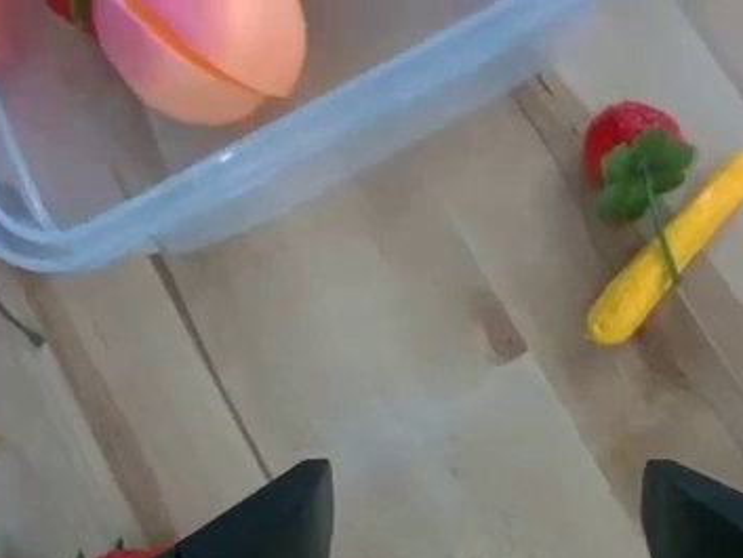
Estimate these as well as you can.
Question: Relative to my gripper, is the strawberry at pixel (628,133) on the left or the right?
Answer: That's right.

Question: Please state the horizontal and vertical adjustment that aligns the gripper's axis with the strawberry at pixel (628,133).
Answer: You'd move 3.8 cm to the right and 5.1 cm up.

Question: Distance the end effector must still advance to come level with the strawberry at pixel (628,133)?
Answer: Close to 9.6 cm.

